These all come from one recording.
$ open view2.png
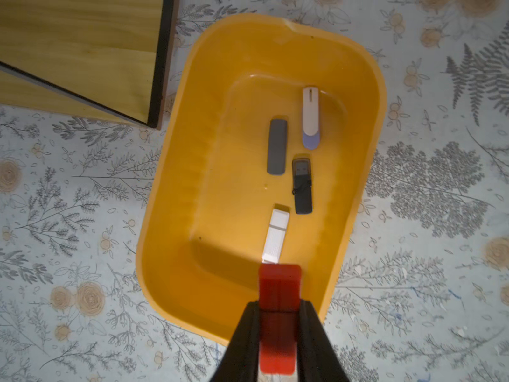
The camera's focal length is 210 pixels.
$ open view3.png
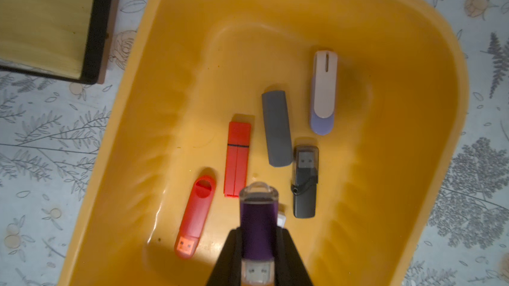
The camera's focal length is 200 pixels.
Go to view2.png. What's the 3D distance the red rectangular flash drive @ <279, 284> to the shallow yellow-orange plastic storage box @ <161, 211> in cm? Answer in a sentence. The distance separating the red rectangular flash drive @ <279, 284> and the shallow yellow-orange plastic storage box @ <161, 211> is roughly 15.6 cm.
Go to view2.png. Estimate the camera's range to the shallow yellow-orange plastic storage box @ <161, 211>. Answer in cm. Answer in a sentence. From the lens, the shallow yellow-orange plastic storage box @ <161, 211> is about 19.5 cm away.
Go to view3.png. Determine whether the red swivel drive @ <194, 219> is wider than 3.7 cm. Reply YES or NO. NO.
